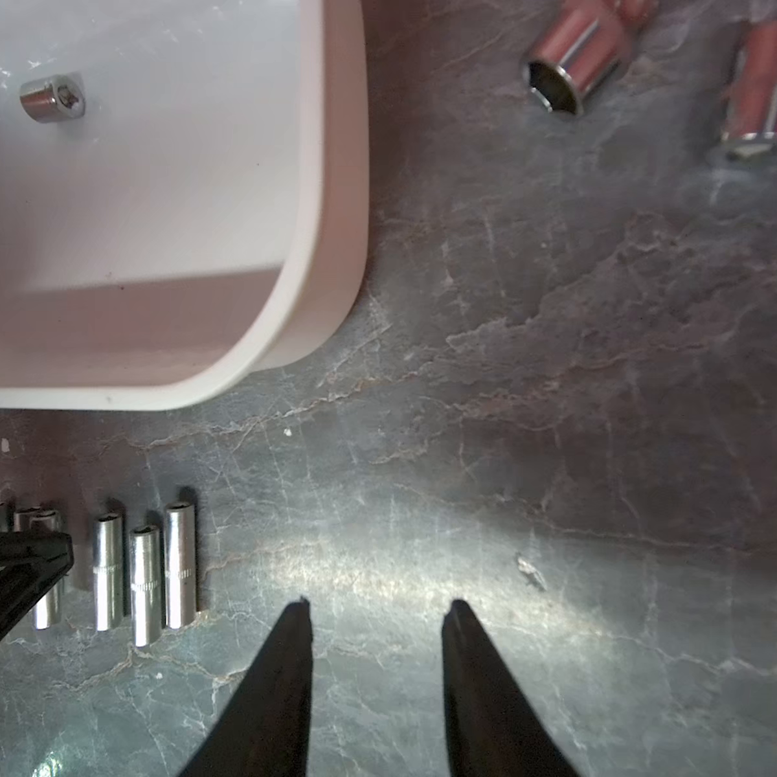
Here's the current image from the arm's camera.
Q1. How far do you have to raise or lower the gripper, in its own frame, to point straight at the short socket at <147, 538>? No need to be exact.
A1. Shift 5 centimeters down.

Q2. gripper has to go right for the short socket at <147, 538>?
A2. Nope

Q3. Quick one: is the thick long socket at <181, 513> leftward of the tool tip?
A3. Yep

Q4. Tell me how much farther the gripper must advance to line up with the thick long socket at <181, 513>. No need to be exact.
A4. About 8 centimeters, forward only.

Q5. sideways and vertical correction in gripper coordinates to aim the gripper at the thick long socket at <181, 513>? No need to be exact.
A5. Shift 8 centimeters left and 4 centimeters down.

